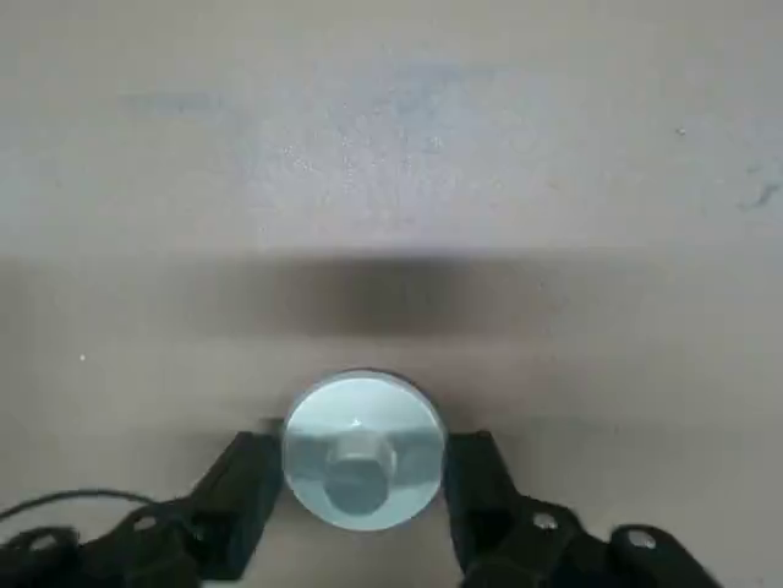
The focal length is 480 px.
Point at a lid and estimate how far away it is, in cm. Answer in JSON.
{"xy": [362, 430], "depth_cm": 16.7}
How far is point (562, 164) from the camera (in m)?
0.164
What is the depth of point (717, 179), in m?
0.164
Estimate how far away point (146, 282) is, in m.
0.173
